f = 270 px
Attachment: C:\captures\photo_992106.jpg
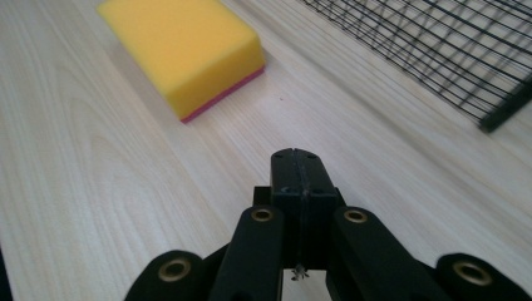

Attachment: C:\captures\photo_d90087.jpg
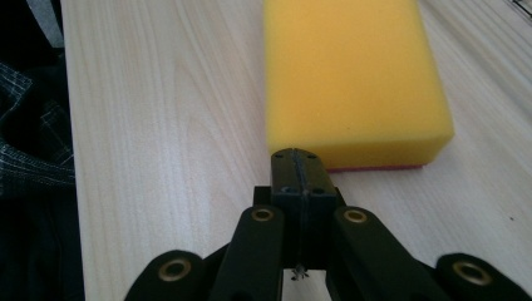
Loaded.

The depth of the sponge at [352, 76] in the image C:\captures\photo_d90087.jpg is 11 cm.
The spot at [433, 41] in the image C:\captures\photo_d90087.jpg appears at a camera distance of 15 cm.
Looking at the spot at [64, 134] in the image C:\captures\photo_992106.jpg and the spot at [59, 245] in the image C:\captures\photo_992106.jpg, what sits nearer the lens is the spot at [59, 245] in the image C:\captures\photo_992106.jpg.
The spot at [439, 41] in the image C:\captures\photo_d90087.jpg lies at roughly 14 cm from the camera.
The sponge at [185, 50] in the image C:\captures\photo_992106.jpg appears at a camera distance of 16 cm.
